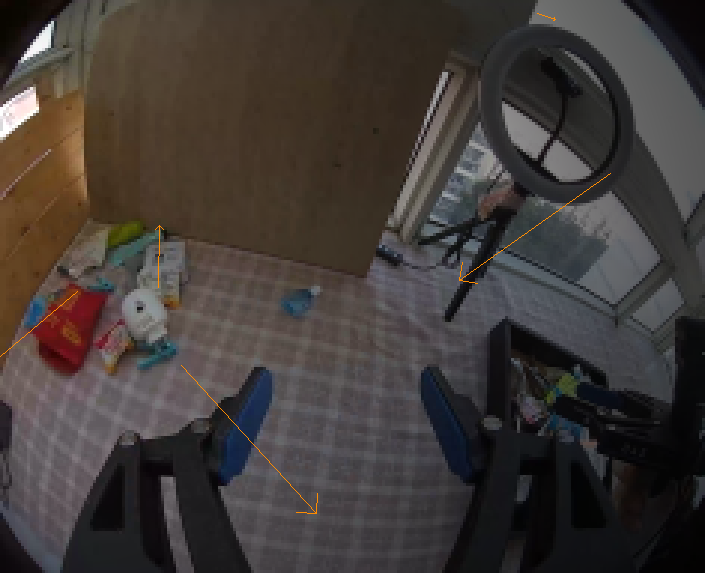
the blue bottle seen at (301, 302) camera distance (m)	0.33
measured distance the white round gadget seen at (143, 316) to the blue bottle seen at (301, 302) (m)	0.19
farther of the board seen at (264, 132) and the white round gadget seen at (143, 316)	board
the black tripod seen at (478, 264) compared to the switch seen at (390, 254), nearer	black tripod
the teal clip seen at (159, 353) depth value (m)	0.24
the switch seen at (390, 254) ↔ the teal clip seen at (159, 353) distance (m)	0.36
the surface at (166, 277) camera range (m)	0.28
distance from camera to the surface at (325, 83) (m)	0.23
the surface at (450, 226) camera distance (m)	0.50
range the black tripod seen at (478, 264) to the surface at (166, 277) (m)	0.42
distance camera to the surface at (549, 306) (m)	0.50
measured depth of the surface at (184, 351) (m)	0.27
